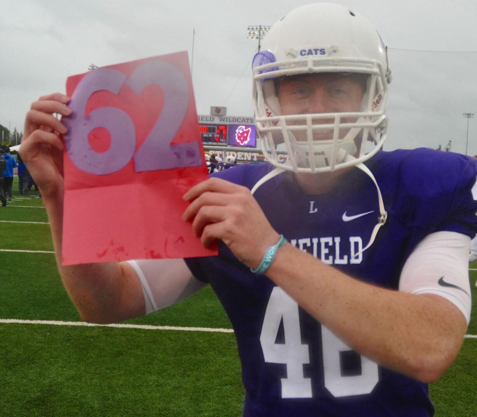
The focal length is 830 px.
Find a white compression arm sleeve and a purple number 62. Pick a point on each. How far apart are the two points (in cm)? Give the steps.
White compression arm sleeve: pixel (440, 269), depth ~ 120.6 cm
Purple number 62: pixel (124, 125), depth ~ 125.1 cm
Offset in the image plane ~ 51.4 cm
Depth offset = 125.1 - 120.6 = 4.5 cm
Distance = sqrt(offset in the image plane**2 + depth offset**2) = sqrt(51.4**2 + 4.5**2) = 51.6 cm
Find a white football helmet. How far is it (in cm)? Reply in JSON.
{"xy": [312, 56], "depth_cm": 136.2}
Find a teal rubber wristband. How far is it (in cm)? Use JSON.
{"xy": [269, 257], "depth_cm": 112.9}
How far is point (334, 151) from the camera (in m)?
1.273
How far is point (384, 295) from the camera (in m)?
1.136
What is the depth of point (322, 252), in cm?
132.7
